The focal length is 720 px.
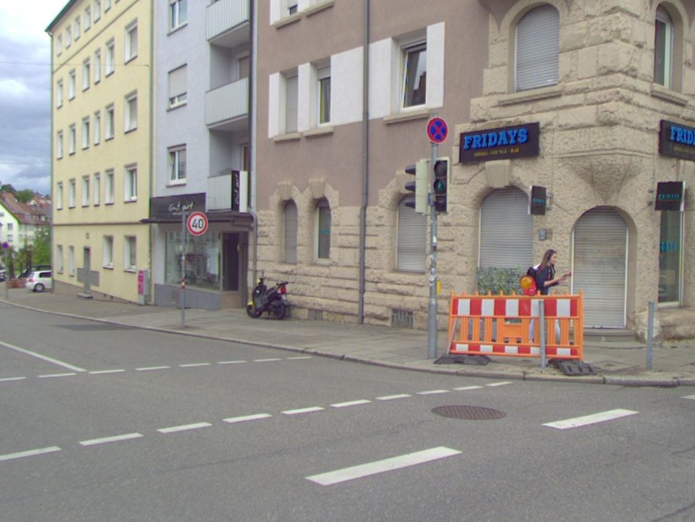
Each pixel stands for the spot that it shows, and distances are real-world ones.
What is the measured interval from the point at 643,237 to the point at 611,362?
3.12 m

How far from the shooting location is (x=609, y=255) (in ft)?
43.7

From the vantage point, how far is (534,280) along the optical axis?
12603 millimetres

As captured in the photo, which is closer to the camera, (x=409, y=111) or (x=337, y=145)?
(x=409, y=111)

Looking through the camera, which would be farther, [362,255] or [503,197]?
[362,255]

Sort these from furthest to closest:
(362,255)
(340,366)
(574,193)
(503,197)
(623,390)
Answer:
(362,255) > (503,197) > (574,193) > (340,366) > (623,390)

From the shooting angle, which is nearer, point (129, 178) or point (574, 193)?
point (574, 193)

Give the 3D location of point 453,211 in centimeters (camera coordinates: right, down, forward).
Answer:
(225, -103, 1531)

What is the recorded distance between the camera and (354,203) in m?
18.0

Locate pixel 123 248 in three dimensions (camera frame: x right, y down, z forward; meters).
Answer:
(-9.92, -0.51, 31.55)

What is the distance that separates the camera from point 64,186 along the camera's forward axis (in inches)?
1614

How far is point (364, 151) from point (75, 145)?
2615 centimetres

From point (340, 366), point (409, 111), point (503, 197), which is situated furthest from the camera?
point (409, 111)

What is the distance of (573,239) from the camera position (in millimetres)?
13253

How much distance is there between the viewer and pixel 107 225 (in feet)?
110

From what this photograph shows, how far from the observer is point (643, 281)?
13117mm

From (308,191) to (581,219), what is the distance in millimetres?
8215

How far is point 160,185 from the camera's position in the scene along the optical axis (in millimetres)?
27747

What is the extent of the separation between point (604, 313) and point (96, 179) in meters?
28.6

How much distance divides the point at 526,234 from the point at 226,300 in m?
12.1

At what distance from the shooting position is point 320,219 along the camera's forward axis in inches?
773

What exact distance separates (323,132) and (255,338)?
19.8 feet

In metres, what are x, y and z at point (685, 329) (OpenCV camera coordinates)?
(6.47, 1.27, 13.83)
